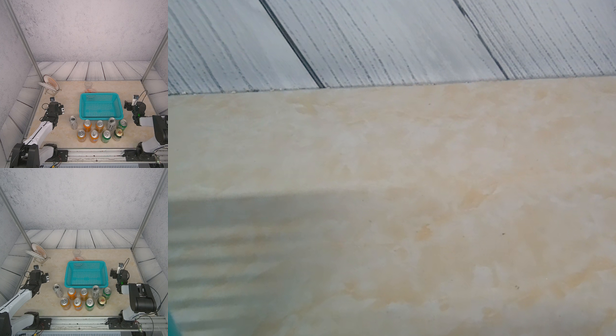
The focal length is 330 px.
foreground pick, pixel (251, 207) vs pixel (358, 234) ... Pixel (358, 234)
pixel (193, 63) farther than pixel (581, 151) by ... 20cm
camera range to pixel (499, 121) ... 32cm
pixel (251, 207) to pixel (581, 151) straight line ... 27cm
pixel (499, 121) to pixel (358, 234) dist ... 17cm
pixel (333, 312) depth (from camera) ... 20cm
